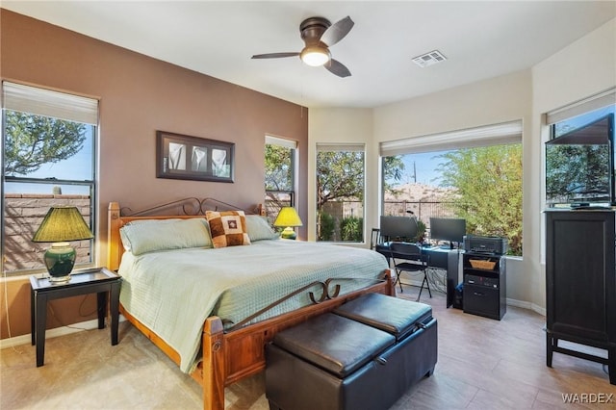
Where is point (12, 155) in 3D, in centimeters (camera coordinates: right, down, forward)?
(-257, -43, 262)

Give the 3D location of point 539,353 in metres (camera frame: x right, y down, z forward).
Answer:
(1.88, 1.21, 2.45)

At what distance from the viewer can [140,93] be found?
3248mm

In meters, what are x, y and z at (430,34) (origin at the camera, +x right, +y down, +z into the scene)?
(1.14, -1.59, 2.81)

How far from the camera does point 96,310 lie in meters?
2.95

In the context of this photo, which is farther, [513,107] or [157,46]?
[513,107]

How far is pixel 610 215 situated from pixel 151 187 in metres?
4.00

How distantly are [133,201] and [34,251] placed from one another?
0.91 meters

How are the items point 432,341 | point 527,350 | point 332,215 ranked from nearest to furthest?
point 432,341, point 527,350, point 332,215

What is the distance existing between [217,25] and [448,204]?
145 inches

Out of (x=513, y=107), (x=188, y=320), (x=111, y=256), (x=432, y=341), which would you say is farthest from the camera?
(x=513, y=107)

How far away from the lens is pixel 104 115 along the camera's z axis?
3014 millimetres

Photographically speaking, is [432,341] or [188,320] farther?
[432,341]

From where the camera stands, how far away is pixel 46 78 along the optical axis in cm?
271

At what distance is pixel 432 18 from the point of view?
8.46 ft

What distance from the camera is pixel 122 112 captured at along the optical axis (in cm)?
313

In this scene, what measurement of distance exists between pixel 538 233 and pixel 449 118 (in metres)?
1.82

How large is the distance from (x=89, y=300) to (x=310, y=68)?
11.1ft

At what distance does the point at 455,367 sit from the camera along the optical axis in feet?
7.38

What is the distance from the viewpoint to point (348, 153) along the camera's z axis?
508 cm

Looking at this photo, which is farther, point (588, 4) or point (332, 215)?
point (332, 215)

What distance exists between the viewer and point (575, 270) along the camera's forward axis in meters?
2.21

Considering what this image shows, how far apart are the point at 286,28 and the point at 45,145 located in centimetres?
247
